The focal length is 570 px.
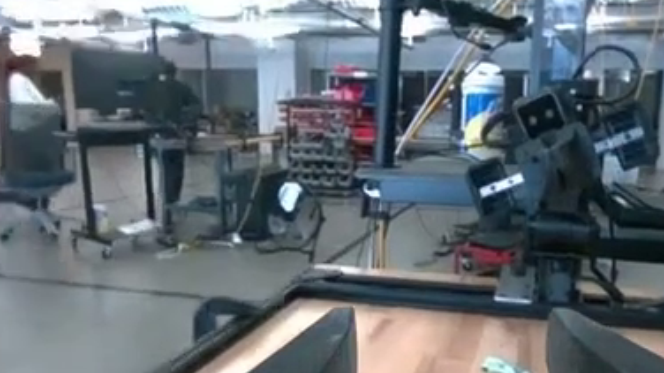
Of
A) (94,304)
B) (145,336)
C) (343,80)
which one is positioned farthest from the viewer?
(343,80)

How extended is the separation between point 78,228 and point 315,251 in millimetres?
1601

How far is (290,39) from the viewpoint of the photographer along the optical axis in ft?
15.097

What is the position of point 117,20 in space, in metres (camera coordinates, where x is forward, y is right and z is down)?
(4.618, -1.587, -1.234)

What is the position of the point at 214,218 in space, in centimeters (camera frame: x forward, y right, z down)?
(410.0, -80.1, 22.8)

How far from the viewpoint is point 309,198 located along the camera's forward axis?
391.7 cm

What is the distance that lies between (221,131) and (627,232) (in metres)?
3.578

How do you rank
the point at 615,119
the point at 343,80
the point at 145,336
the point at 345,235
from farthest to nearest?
1. the point at 343,80
2. the point at 345,235
3. the point at 145,336
4. the point at 615,119

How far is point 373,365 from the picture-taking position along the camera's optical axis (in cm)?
57.0

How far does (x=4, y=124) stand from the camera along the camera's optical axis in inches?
149.85

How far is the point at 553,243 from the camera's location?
28.00 inches

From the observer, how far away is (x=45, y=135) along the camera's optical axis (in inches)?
153.79

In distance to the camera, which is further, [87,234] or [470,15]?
[87,234]

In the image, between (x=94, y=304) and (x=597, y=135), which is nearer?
(x=597, y=135)

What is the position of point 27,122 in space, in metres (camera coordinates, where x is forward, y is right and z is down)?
(3.850, -1.881, -0.385)

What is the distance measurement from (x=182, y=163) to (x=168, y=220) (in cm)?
40.4

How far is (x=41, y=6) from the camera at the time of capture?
15.032 feet

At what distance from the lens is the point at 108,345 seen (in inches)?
93.81

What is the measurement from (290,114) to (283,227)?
84.5cm

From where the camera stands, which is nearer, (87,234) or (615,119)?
(615,119)

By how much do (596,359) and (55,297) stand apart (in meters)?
3.184

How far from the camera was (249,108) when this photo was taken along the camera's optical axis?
15.179ft

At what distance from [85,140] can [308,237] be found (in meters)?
1.514
